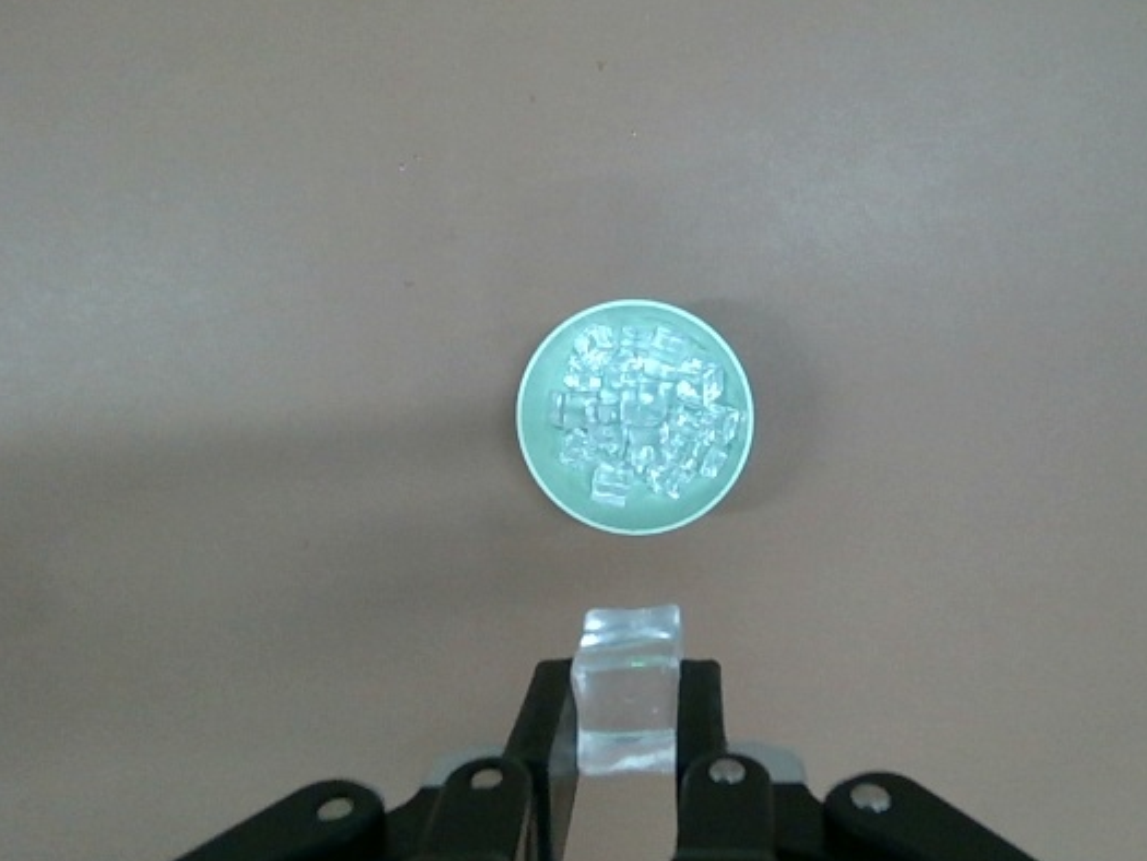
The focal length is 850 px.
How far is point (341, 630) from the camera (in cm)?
56.0
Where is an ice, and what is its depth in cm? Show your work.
Pixel: (625, 669)
Edge pixels: (573, 690), (678, 690)
Span in the image = 678 - 573 = 105 px
Real span ≈ 1.8 cm
Depth = focal length × real span / span in the image = 850 × 1.8 / 105 = 14.6 cm
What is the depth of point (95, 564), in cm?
56.2
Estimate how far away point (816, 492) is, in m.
0.532
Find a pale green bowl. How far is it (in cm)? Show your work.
Pixel: (649, 514)
Edge pixels: (516, 417), (752, 417)
Span in the image = 752 - 516 = 236 px
Real span ≈ 13.6 cm
Depth = focal length × real span / span in the image = 850 × 13.6 / 236 = 49.0 cm
